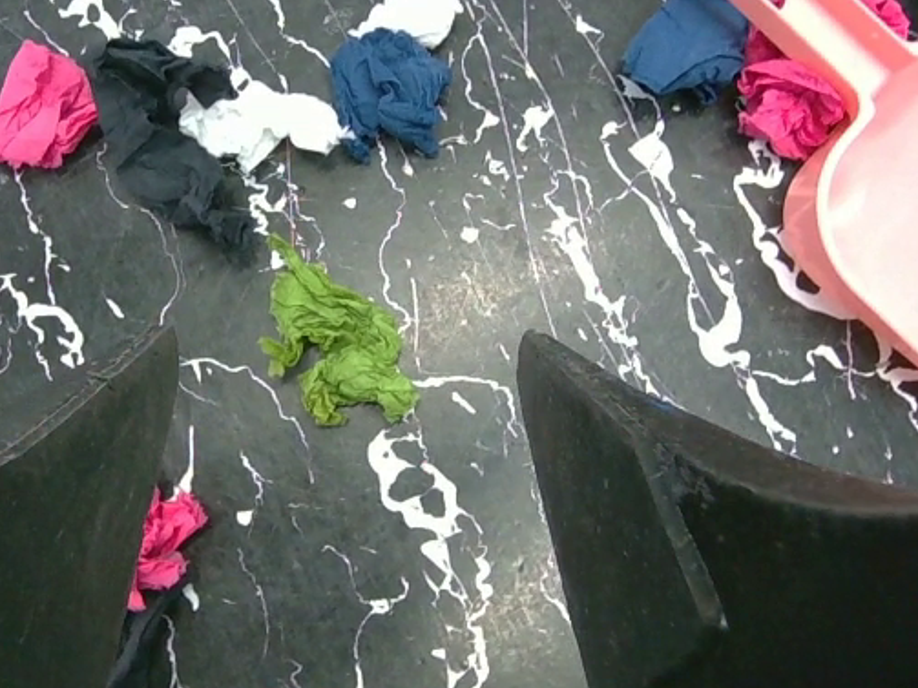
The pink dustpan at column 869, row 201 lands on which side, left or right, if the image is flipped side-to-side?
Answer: left
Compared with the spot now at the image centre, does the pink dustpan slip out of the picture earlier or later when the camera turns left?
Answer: earlier
